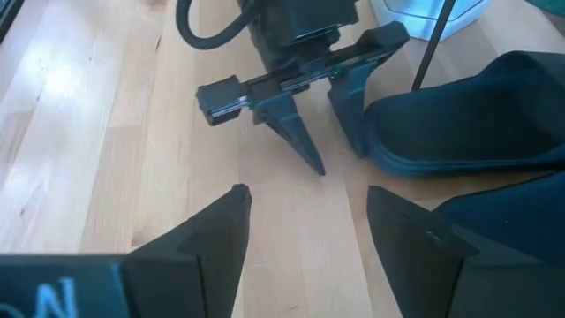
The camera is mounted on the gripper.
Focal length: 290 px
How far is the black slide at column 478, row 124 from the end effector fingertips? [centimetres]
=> About 20.7 centimetres
